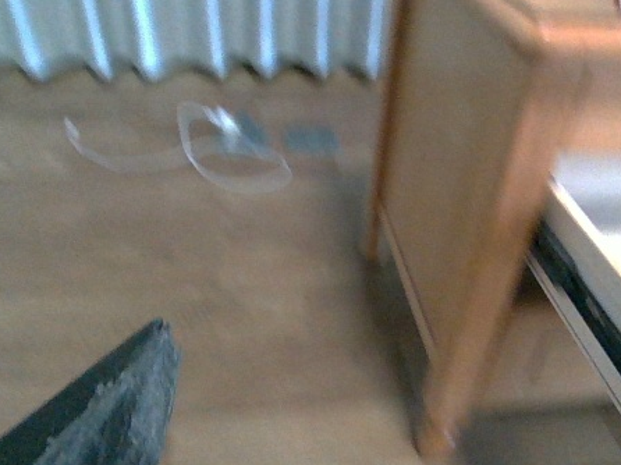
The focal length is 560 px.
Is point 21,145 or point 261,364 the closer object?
point 261,364

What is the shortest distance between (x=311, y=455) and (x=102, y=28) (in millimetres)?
1211

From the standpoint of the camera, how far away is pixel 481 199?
42.5 centimetres

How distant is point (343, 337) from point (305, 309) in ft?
0.257

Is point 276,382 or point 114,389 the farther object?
point 276,382

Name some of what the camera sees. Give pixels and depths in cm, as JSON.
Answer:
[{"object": "floor", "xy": [107, 277], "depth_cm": 88.9}]

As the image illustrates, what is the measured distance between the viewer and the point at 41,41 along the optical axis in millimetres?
1435

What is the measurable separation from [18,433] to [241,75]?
5.035 ft

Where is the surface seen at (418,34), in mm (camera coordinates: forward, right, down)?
(600, 118, -217)

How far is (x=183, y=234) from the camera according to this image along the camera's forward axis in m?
0.976

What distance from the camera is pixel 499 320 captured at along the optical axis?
481 millimetres

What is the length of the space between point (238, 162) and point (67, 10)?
2.114ft

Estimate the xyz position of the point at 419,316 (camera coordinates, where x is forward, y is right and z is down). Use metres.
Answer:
(0.646, 0.128, 0.099)

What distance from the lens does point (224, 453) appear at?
0.654 meters

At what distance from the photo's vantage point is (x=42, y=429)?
7.4 centimetres

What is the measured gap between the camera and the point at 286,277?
2.938 ft

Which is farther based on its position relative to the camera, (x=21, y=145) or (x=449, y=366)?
(x=21, y=145)

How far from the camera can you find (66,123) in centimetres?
127.8
